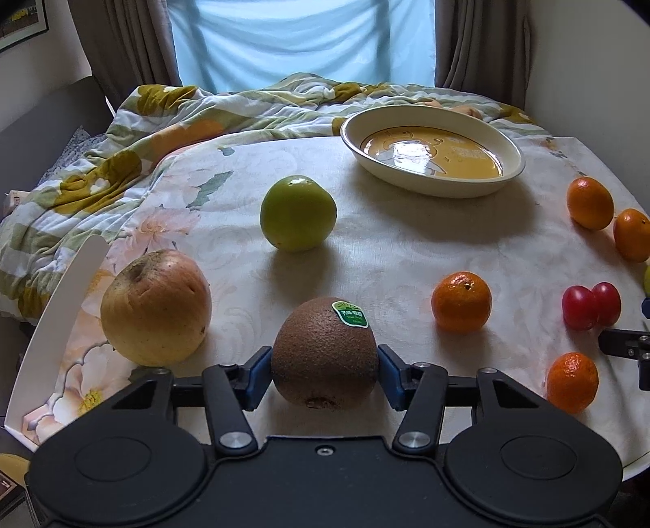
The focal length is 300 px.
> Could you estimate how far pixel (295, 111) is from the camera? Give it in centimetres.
About 79.6 centimetres.
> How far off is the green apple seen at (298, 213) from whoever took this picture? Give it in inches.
About 7.6 inches.
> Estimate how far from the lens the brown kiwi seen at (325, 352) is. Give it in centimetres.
About 12.2 centimetres.
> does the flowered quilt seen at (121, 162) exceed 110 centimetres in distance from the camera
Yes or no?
No.
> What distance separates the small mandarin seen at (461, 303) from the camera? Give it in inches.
About 6.0 inches.
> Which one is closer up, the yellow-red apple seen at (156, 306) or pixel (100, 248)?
The yellow-red apple seen at (156, 306).
